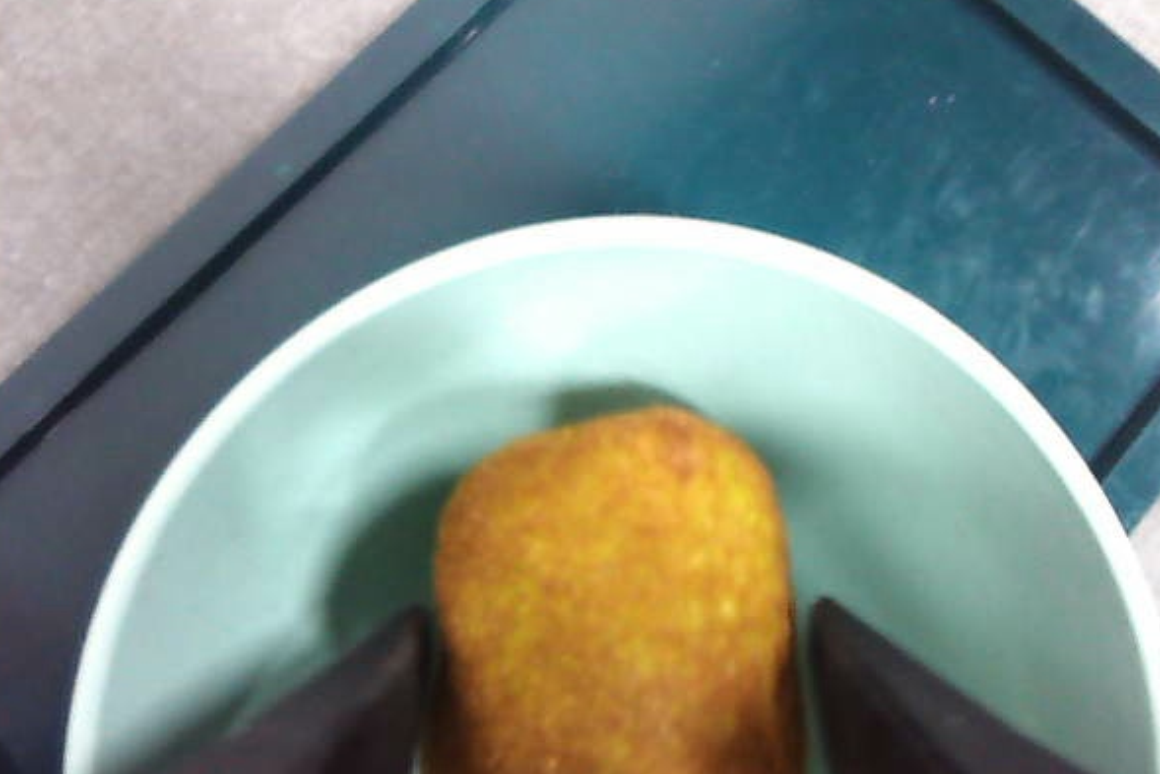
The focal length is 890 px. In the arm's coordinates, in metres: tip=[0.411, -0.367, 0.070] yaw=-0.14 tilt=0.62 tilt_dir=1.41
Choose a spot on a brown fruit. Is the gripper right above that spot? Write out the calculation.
Brown fruit: pixel (615, 731)
Going straight down, the gripper lands at: (630, 627)
Error right in the picture ≈ -0.002 m
Error up in the picture ≈ -0.011 m
Picture right, in the arm's axes = (cos(yaw), sin(yaw)) = (cos(-0.14), sin(-0.14)) = (0.990, -0.140)
Picture up, in the arm's axes = (-sin(yaw), cos(yaw)) = (0.140, 0.990)
Move = error right × picture right + error up × picture up = -0.002 × (0.990, -0.140) + (-0.011) × (0.140, 0.990) = (-0.004, -0.011) m
New position = tip + move = (0.411, -0.367) + (-0.004, -0.011) = (0.407, -0.378) m
Distance to move = √((-0.004)² + (-0.011)²) = 0.012 m
Lined up (within 0.02 m)? 0.012 < 0.02, so yes
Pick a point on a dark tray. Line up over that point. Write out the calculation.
Dark tray: pixel (904, 105)
Going straight down, the gripper lands at: (630, 627)
Error right in the picture ≈ 0.054 m
Error up in the picture ≈ 0.101 m
Picture right, in the arm's axes = (cos(yaw), sin(yaw)) = (cos(-0.14), sin(-0.14)) = (0.990, -0.140)
Picture up, in the arm's axes = (-sin(yaw), cos(yaw)) = (0.140, 0.990)
Move = error right × picture right + error up × picture up = 0.054 × (0.990, -0.140) + 0.101 × (0.140, 0.990) = (0.068, 0.092) m
New position = tip + move = (0.411, -0.367) + (0.068, 0.092) = (0.479, -0.275) m
Distance to move = √(0.068² + 0.092²) = 0.114 m
Already lined up (within 0.02 m)? 0.114 ≥ 0.02, so no
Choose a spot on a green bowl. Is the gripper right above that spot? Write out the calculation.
Green bowl: pixel (948, 511)
Going straight down, the gripper lands at: (630, 627)
Error right in the picture ≈ 0.043 m
Error up in the picture ≈ 0.016 m
Picture right, in the arm's axes = (cos(yaw), sin(yaw)) = (cos(-0.14), sin(-0.14)) = (0.990, -0.140)
Picture up, in the arm's axes = (-sin(yaw), cos(yaw)) = (0.140, 0.990)
Move = error right × picture right + error up × picture up = 0.043 × (0.990, -0.140) + 0.016 × (0.140, 0.990) = (0.045, 0.010) m
New position = tip + move = (0.411, -0.367) + (0.045, 0.010) = (0.456, -0.357) m
Distance to move = √(0.045² + 0.010²) = 0.046 m
Lined up (within 0.02 m)? 0.046 ≥ 0.02, so no
